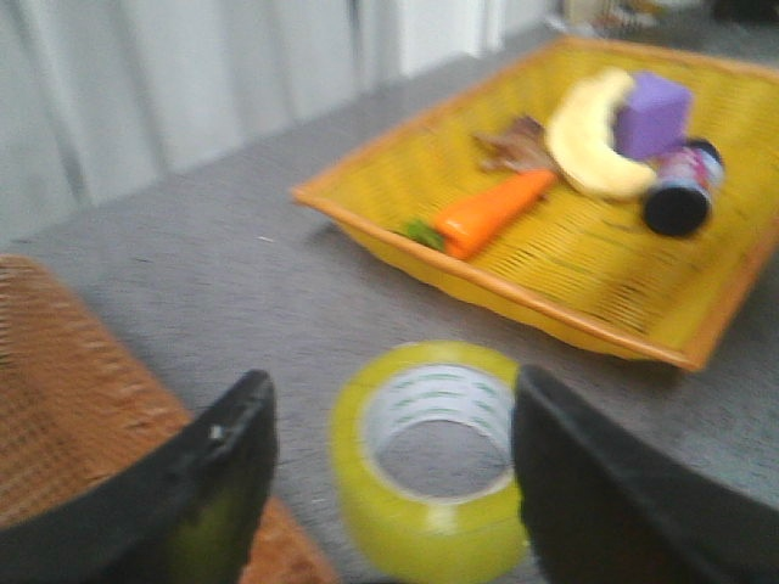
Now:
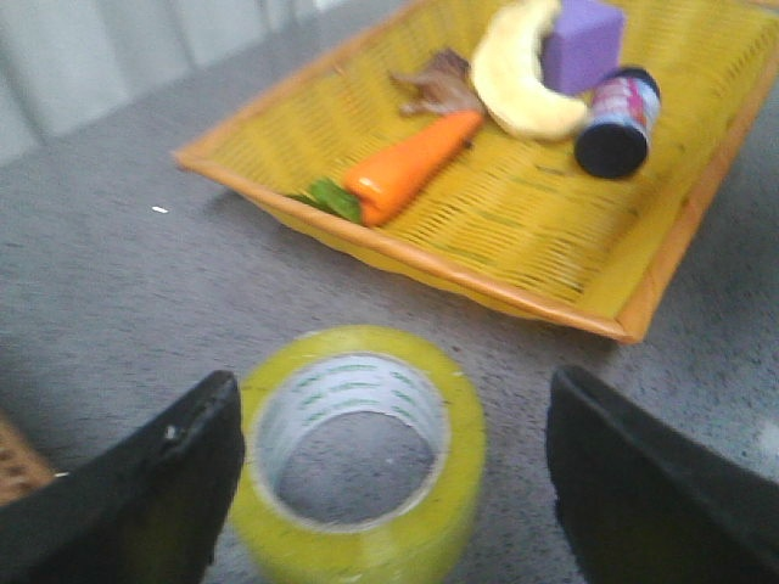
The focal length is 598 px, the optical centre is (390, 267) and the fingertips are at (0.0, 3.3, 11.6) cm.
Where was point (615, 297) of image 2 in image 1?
[678, 333]
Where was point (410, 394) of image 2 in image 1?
[492, 404]
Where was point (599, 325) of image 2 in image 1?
[663, 352]
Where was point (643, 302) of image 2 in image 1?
[704, 337]
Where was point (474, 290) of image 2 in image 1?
[550, 316]
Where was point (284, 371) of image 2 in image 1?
[385, 373]
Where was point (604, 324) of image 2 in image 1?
[667, 352]
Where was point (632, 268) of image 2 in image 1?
[693, 313]
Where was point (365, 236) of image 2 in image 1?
[456, 265]
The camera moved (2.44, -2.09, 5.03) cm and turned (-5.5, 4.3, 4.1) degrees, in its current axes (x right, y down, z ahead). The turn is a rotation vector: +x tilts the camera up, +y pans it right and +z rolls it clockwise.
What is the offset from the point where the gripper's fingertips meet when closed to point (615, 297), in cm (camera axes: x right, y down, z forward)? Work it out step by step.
Same point in image 1: (678, 333)
Lens distortion: small
With the camera's turn undone = (678, 333) rotated by (5.5, -4.3, -4.1) degrees = (625, 256)
Shift in y = 256 − 297 = -41 px
Pixels from centre = 256 − 267 = -11 px
Depth = (focal length × move down − pixels from centre × move ahead) / shift = (598 × (-2.09) − (-11) × 5.03) / (-41) = (-1249.82 − (-55.33)) / (-41) = -1194.49 / (-41) = 29.1 cm
Right of the camera = (x − centre x) × depth / focal length = (615 − 390) × 29.1 / 598 = 10.9 cm
Down from the camera = (y − centre y) × depth / focal length = (297 − 267) × 29.1 / 598 = 1.5 cm
From the fingertips = (right, down, depth) − fingertips = (10.9, 1.5, 29.1) − (0.0, 3.3, 11.6) = (10.9, -1.8, 17.5) cm
Between the fingers? no
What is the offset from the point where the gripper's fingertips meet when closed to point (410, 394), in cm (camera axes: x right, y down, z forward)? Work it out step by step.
Same point in image 1: (492, 404)
Lens distortion: small
With the camera's turn undone = (492, 404) rotated by (5.5, -4.3, -4.1) degrees = (452, 338)
Shift in y = 338 − 394 = -56 px
Pixels from centre = 338 − 267 = 71 px
Depth = (focal length × move down − pixels from centre × move ahead) / shift = (598 × (-2.09) − 71 × 5.03) / (-56) = (-1249.82 − 357.13) / (-56) = -1606.95 / (-56) = 28.7 cm
Right of the camera = (x − centre x) × depth / focal length = (410 − 390) × 28.7 / 598 = 1.0 cm
Down from the camera = (y − centre y) × depth / focal length = (394 − 267) × 28.7 / 598 = 6.1 cm
From the fingertips = (right, down, depth) − fingertips = (1.0, 6.1, 28.7) − (0.0, 3.3, 11.6) = (1.0, 2.8, 17.1) cm
Between the fingers? no
